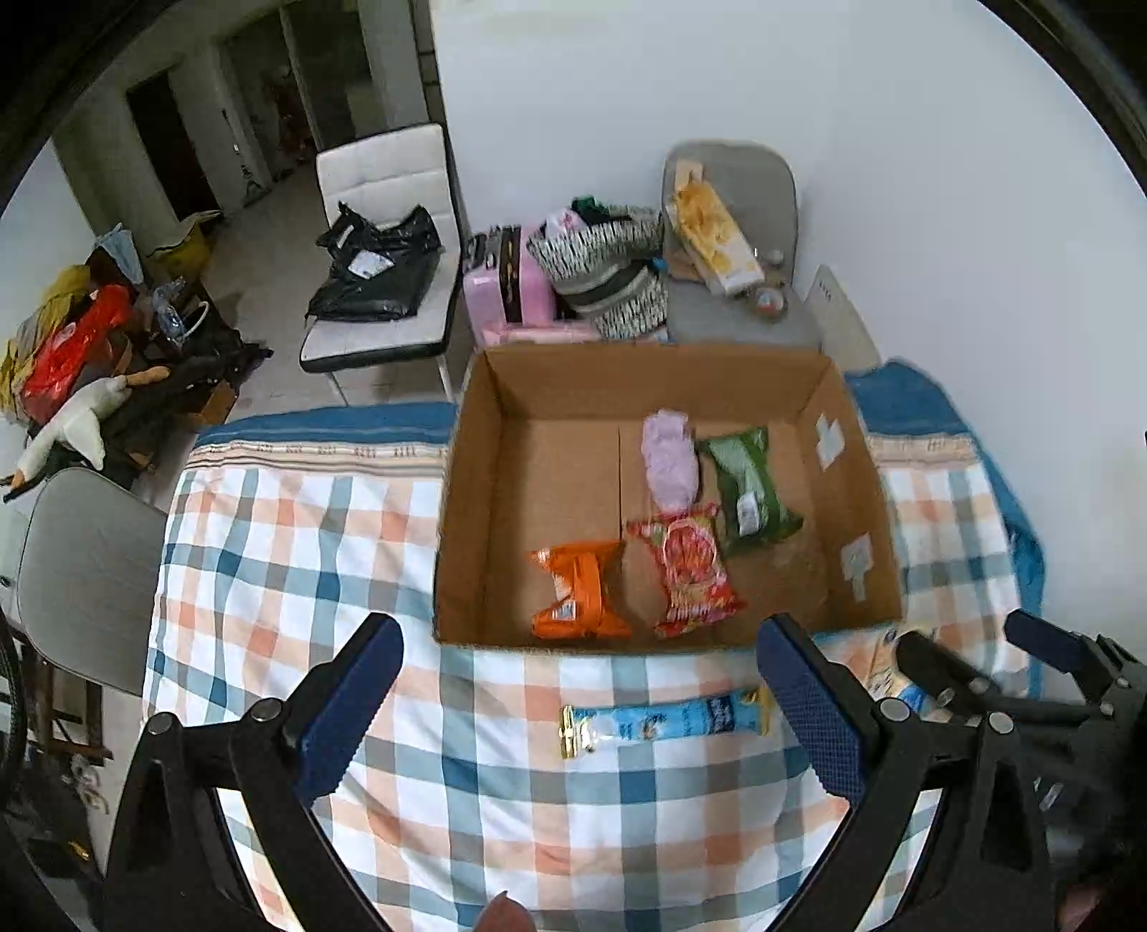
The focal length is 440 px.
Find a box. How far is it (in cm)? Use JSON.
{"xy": [547, 464], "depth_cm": 43.4}
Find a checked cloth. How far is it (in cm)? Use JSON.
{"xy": [459, 804], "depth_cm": 28.2}
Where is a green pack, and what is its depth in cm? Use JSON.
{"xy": [754, 515], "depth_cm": 35.5}
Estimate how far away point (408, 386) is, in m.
1.447
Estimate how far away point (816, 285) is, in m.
0.963
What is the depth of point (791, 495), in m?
0.408
